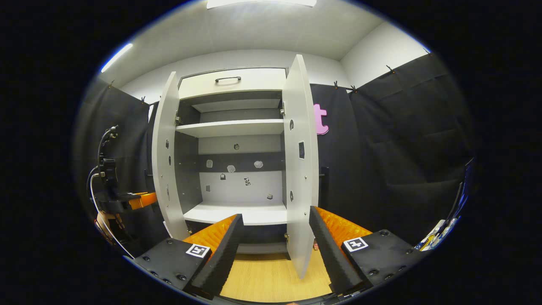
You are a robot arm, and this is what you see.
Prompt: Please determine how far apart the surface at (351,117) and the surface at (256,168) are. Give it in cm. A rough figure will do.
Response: 98 centimeters

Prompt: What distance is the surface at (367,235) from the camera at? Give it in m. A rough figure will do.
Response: 0.06 meters

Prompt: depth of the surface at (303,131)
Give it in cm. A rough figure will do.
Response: 30 centimeters

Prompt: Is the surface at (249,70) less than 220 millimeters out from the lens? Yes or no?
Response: no

